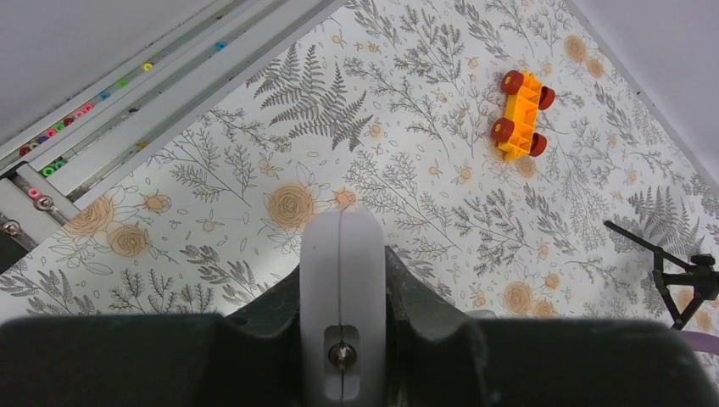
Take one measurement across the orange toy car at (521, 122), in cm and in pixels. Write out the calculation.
Actual size ≈ 10.6 cm
Endpoints: (515, 158), (530, 73)
Apparent size = √((530 - 515)² + (158 - 73)²) = 86 px
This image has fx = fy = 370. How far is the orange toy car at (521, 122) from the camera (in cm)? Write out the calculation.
Depth = focal length × actual size / apparent size = 370 × 10.6 / 86 = 45.6 cm
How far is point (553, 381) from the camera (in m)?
0.03
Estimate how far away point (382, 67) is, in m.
0.40
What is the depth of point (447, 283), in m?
0.39
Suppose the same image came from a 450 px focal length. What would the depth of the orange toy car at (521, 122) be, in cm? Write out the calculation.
Depth = focal length × actual size / apparent size = 450 × 10.6 / 86 = 55.5 cm
